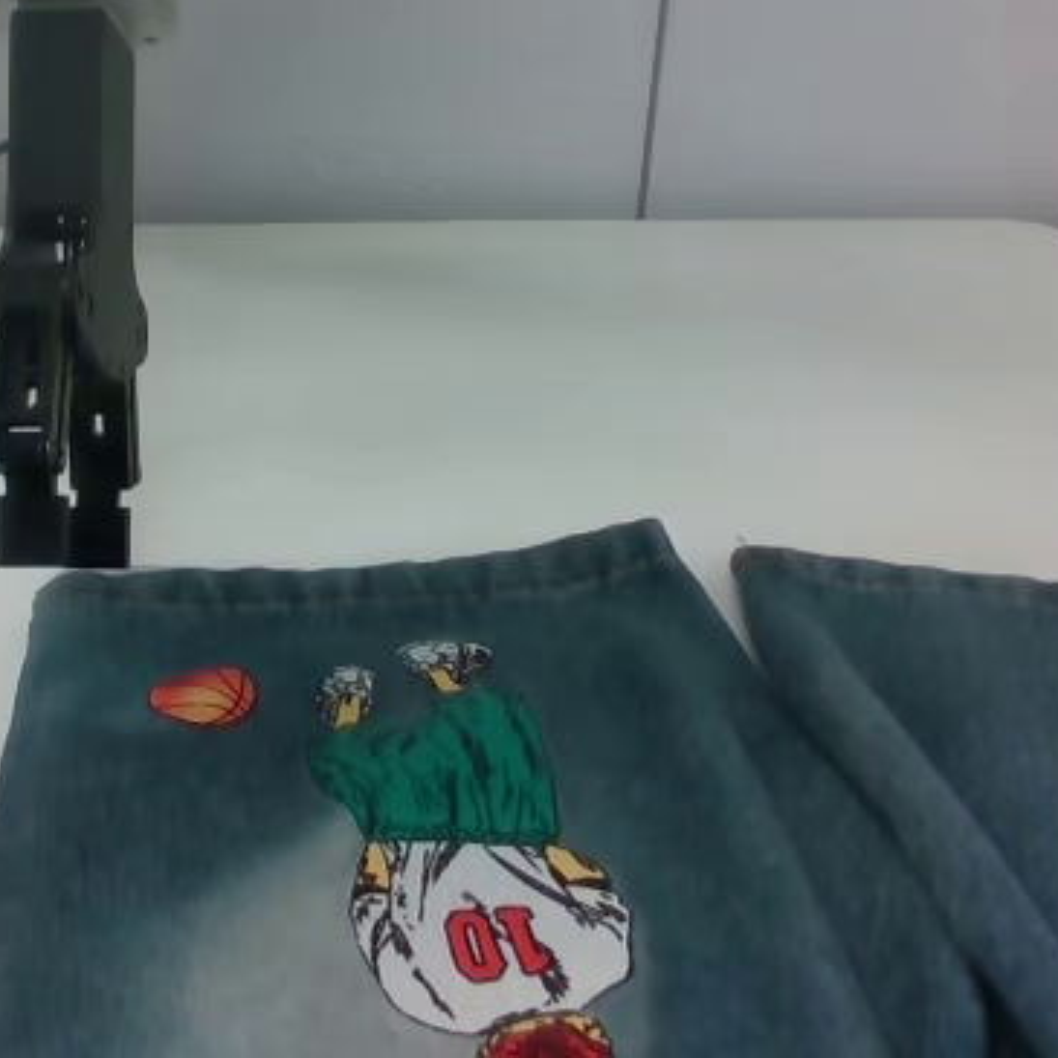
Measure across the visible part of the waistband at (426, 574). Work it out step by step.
True size: about 19.3 cm
Endpoints: (36, 612), (673, 551)
Size in the image = sqrt((673 - 36)^2 + (612 - 551)^2) = 640 px
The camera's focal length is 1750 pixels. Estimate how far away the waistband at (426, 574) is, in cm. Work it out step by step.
Distance = focal length * true size / size in the image = 1750 * 19.3 / 640 = 52.8 cm
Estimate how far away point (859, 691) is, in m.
0.46
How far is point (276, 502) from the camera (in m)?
0.57
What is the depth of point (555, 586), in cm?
52.0
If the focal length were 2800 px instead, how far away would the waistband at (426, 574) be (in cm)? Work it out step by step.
Distance = focal length * true size / size in the image = 2800 * 19.3 / 640 = 84.4 cm
